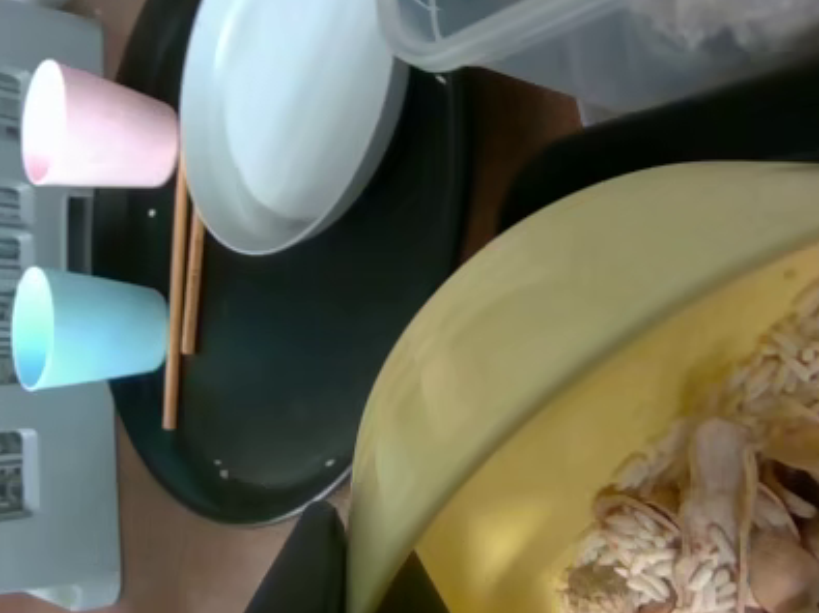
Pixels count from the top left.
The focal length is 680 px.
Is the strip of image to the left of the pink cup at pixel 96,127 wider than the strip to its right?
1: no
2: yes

1

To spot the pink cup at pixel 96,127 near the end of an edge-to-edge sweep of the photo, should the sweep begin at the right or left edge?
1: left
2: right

2

